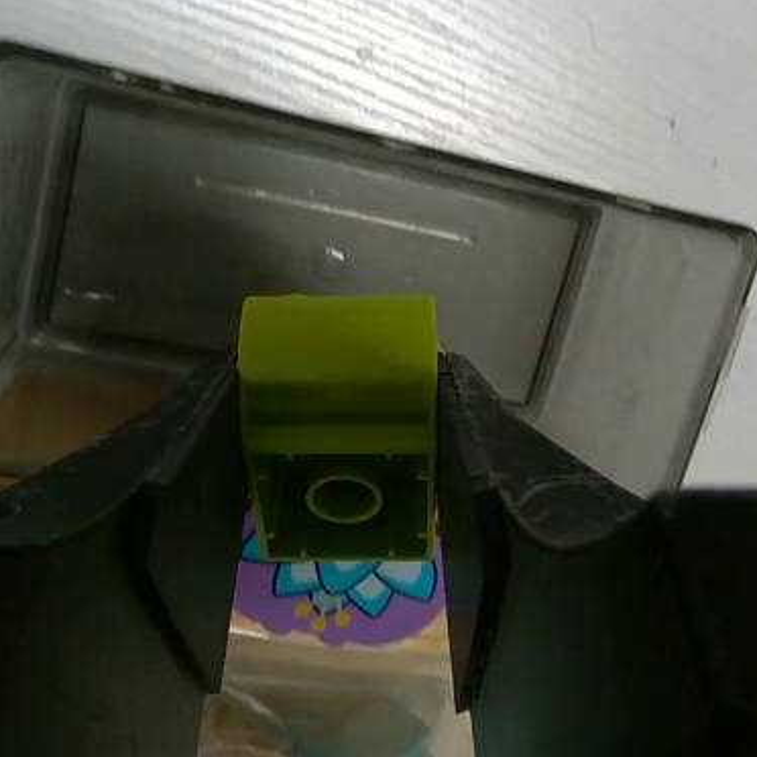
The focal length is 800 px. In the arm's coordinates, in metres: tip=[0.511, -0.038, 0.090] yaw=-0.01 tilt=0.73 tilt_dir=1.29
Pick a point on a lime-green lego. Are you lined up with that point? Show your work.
Lime-green lego: at (336, 371)
Spot straight below the gripper: (344, 368)
Error right in the image ≈ -0.005 m
Error up in the image ≈ 0.007 m
Image right, in the arm's axes = (cos(yaw), sin(yaw)) = (cos(-0.01), sin(-0.01)) = (1.000, -0.010)
Image up, in the arm's axes = (-sin(yaw), cos(yaw)) = (0.010, 1.000)
Move = error right × image right + error up × image up = -0.005 × (1.000, -0.010) + 0.007 × (0.010, 1.000) = (-0.005, 0.007) m
Goal = tip + move = (0.511, -0.038) + (-0.005, 0.007) = (0.506, -0.031) m
Distance to move = √((-0.005)² + 0.007²) = 0.009 m
Lined up (within 0.02 m)? 0.009 < 0.02, so yes
